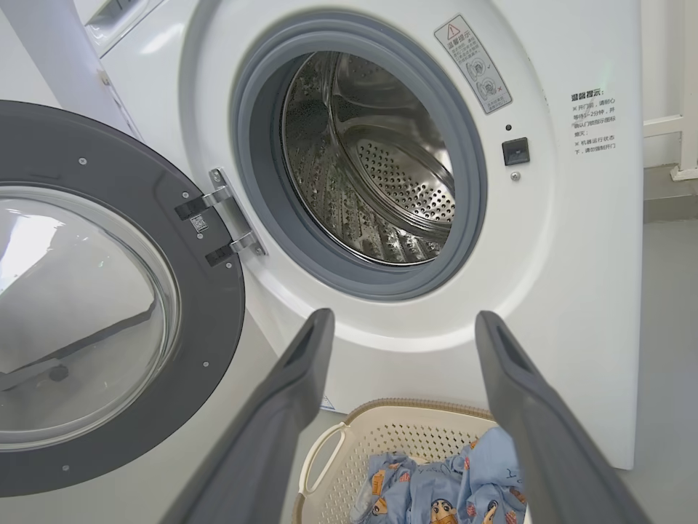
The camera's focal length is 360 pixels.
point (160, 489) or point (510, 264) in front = point (510, 264)
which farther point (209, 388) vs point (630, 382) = point (209, 388)
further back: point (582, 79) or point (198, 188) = point (198, 188)
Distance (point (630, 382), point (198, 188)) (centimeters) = 55.1
